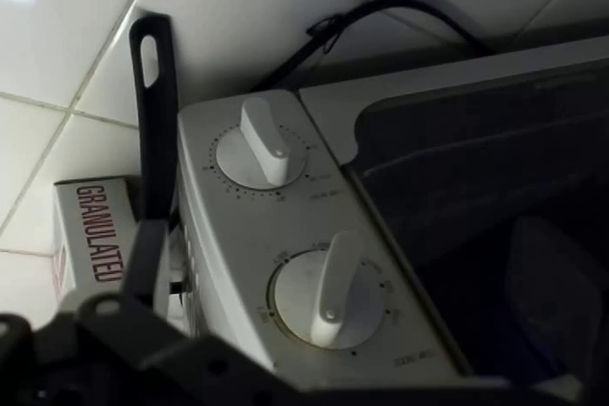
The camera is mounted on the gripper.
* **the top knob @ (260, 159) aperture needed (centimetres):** 3
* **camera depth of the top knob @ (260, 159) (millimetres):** 282
